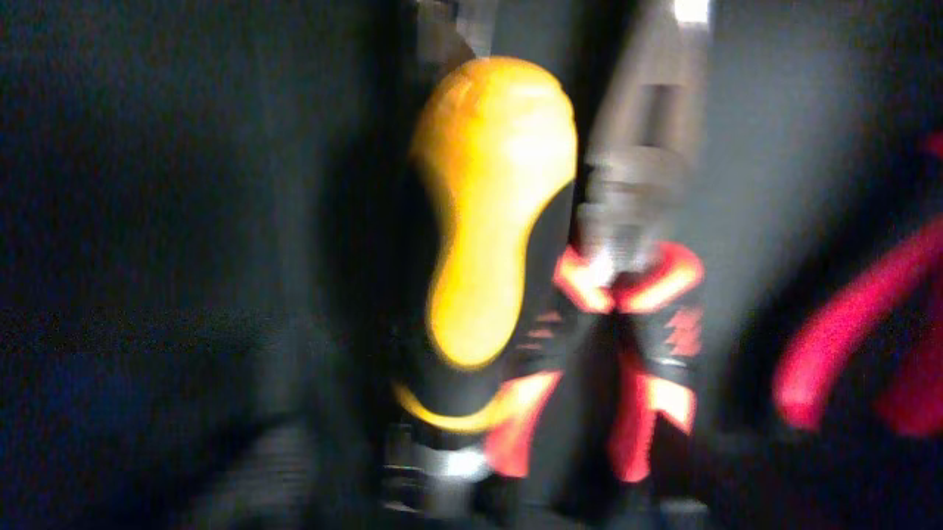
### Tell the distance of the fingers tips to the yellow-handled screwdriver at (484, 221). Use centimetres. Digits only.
4.4

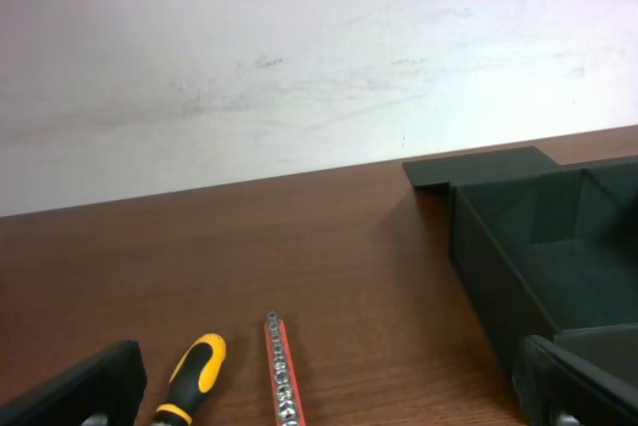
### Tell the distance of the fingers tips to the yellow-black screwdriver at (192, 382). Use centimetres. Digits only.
20.9

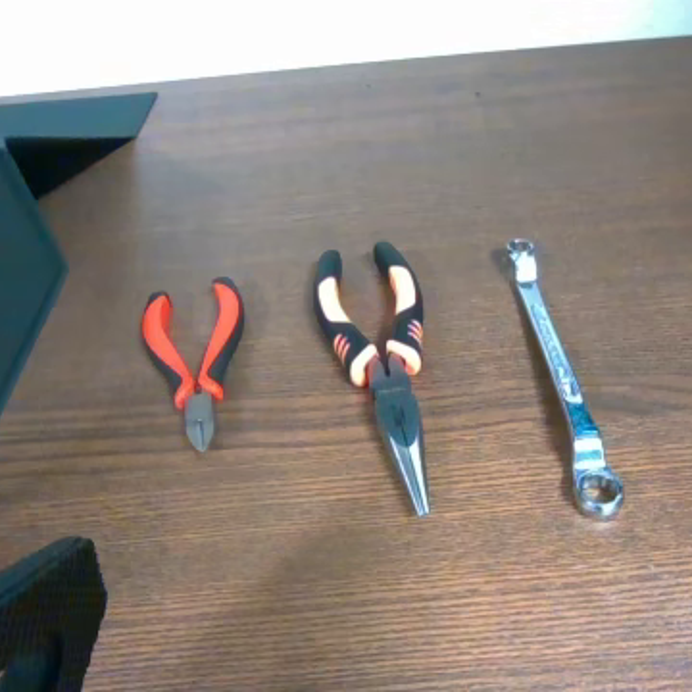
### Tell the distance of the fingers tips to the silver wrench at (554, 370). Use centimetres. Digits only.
20.9

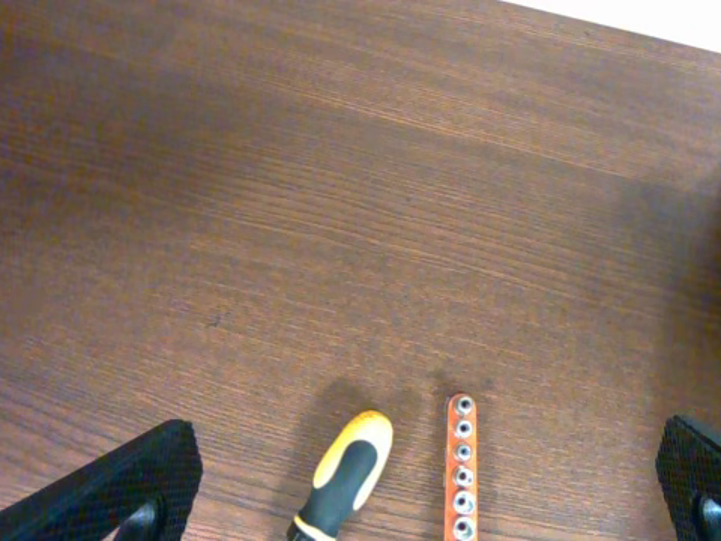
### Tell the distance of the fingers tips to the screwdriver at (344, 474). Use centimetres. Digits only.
17.1

